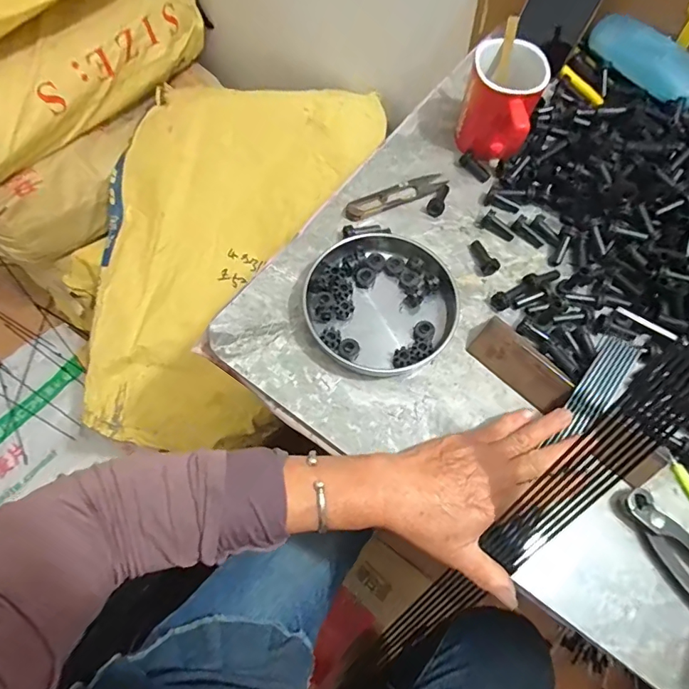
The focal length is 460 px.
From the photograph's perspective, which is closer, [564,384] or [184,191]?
[564,384]

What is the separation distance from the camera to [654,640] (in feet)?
1.128

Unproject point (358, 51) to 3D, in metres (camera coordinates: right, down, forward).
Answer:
(0.044, -0.909, 1.445)

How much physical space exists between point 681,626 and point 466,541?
17.9 centimetres

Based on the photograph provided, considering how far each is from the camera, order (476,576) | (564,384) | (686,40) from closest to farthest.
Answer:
(476,576)
(564,384)
(686,40)

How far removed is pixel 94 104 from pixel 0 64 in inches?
6.00

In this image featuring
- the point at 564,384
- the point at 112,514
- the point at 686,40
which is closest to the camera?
the point at 112,514

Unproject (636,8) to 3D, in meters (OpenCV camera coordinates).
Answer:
(0.352, -0.405, 0.559)

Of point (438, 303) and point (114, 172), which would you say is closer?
point (438, 303)

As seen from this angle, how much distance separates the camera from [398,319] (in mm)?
449

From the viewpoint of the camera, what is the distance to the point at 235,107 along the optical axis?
0.863 m

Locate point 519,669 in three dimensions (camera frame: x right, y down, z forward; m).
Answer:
(0.202, 0.374, 0.518)

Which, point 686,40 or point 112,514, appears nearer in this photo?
point 112,514

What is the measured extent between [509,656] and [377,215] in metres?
0.525

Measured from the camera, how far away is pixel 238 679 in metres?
0.472

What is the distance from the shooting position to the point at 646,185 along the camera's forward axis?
1.533 feet

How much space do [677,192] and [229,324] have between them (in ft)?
1.521

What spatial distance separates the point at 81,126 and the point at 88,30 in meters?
0.160

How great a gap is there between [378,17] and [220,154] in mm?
852

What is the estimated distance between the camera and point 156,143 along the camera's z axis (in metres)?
0.873

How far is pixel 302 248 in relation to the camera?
1.561 ft

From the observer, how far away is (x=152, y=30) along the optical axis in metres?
0.925

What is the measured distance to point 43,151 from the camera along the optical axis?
856 mm
